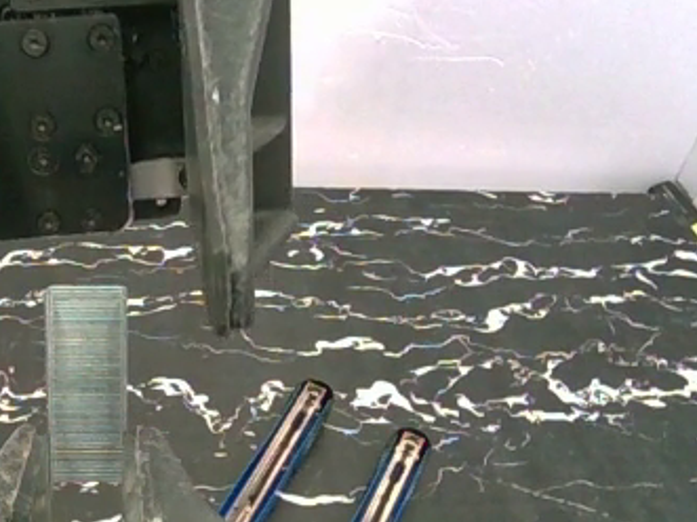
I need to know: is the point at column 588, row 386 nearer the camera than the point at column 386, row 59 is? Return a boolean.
true
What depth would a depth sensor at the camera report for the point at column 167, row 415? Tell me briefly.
About 0.613 m.
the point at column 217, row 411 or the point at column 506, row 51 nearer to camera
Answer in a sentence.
It looks like the point at column 217, row 411 is nearer.
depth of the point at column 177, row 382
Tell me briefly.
Roughly 0.640 m from the viewpoint.
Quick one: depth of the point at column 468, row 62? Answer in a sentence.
I'd say 0.866 m.
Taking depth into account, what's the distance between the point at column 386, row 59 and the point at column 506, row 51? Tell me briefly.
0.105 m
